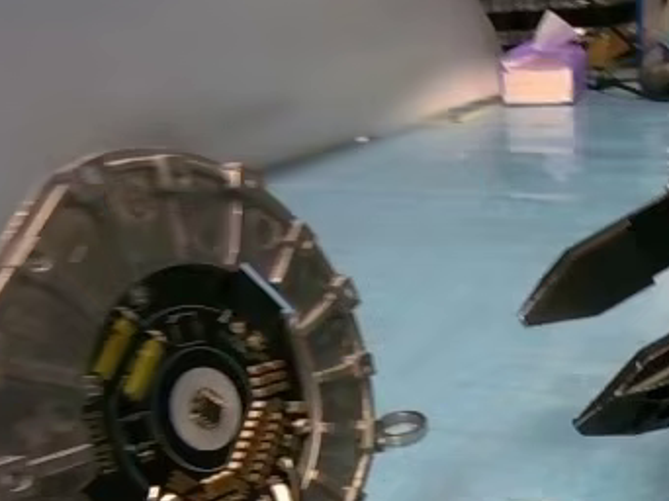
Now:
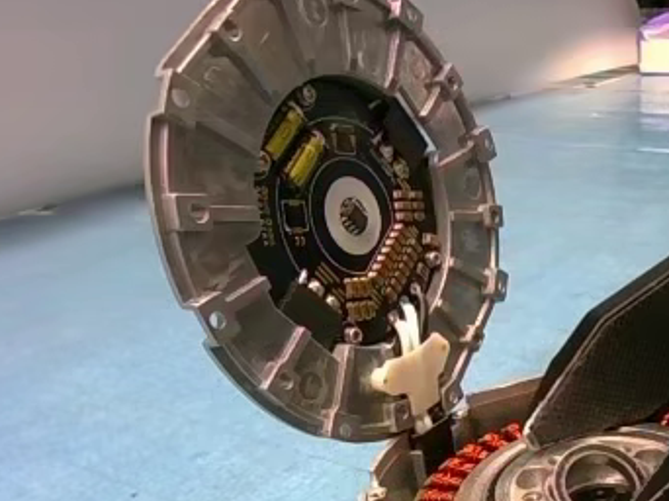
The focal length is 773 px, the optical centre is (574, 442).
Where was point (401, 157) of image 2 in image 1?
[256, 328]
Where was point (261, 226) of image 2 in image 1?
[98, 458]
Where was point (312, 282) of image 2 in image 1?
[165, 496]
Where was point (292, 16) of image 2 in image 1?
[110, 220]
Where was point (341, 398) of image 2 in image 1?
out of view
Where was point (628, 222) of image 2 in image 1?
[507, 285]
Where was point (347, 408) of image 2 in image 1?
out of view
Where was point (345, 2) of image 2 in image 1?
[172, 189]
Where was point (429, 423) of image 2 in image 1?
out of view
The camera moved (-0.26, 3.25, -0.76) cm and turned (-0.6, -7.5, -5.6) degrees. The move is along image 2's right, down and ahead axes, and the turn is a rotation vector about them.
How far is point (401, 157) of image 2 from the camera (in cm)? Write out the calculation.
In image 1: (256, 328)
Lens distortion: small
With the camera's turn undone = (256, 328) rotated by (0.6, 7.5, 5.6) degrees = (381, 300)
Disparity in y = 300 - 157 = 143 px
Pixels from centre = 300 - 442 = -142 px
Depth = (focal length × move down - pixels from centre × move ahead) / disparity = (773 × 3.25 - (-142) × (-0.76)) / 143 = (2512.25 - 107.92) / 143 = 2404.33 / 143 = 16.8 cm
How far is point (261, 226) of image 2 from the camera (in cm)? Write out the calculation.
In image 1: (98, 458)
Lens distortion: too large to triangulate
Depth ≈ 13.5 cm
